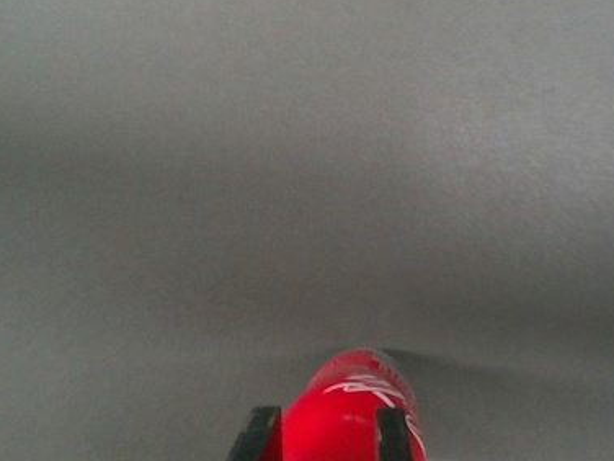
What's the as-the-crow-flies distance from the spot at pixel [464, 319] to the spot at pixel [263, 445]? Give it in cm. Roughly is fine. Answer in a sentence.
The 3D distance between the spot at pixel [464, 319] and the spot at pixel [263, 445] comes to 21 cm.
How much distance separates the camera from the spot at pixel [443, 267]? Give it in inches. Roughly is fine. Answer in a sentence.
In this image, the depth of the spot at pixel [443, 267] is roughly 13 in.
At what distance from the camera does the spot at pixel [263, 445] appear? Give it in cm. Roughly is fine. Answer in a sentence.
From the viewpoint of this photo, the spot at pixel [263, 445] is 13 cm away.
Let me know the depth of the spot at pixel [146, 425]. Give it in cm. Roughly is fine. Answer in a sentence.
Relative to the camera, the spot at pixel [146, 425] sits at a depth of 34 cm.
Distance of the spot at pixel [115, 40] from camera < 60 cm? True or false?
True.
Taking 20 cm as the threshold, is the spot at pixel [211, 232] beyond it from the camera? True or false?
True.
